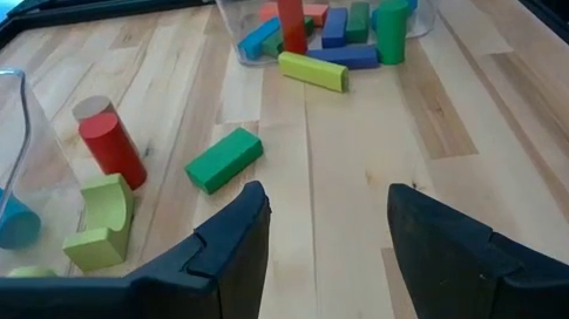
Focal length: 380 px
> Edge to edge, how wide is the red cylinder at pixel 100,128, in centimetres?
2.7 centimetres
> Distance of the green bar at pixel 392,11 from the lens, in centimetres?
36.2 centimetres
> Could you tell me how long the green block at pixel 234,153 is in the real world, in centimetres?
6.2 centimetres
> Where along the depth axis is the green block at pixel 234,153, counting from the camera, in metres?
0.309 metres
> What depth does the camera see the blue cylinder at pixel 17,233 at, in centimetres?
26.9 centimetres
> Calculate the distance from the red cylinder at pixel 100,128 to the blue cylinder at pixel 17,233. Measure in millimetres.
94 millimetres
